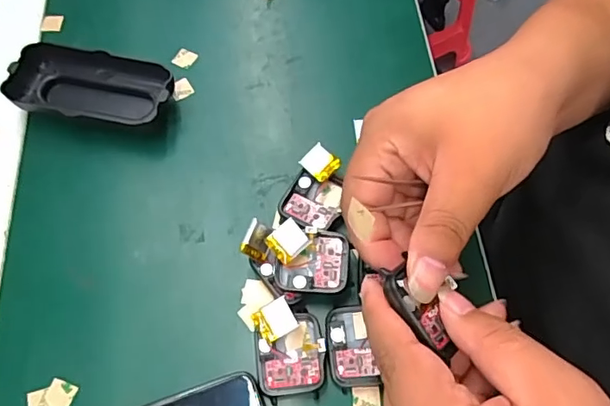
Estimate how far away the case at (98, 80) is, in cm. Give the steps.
Opposite edges: (8, 72), (170, 100)
True size ≈ 11.7 cm
Apparent size = √((170 - 8)² + (100 - 72)²) = 164 px
Focal length ≈ 520 px
Depth = focal length × true size / apparent size = 520 × 11.7 / 164 = 37.1 cm
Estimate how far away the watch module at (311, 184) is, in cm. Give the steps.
Opposite edges: (335, 155), (301, 227)
True size ≈ 5.2 cm
Apparent size = √((335 - 301)² + (227 - 155)²) = 80 px
Depth = focal length × true size / apparent size = 520 × 5.2 / 80 = 33.8 cm
